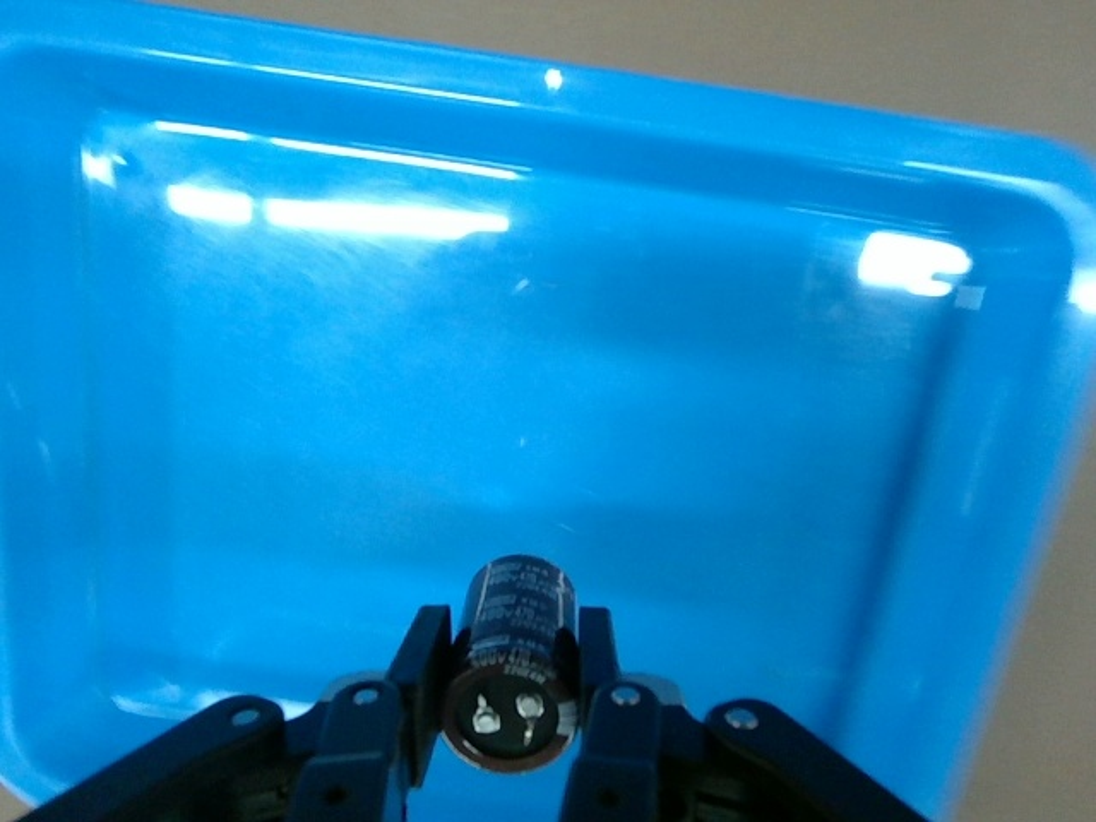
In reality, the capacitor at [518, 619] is 2.3 cm wide.
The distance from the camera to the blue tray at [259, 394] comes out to 22.2 cm.
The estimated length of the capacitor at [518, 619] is 5.0 cm.
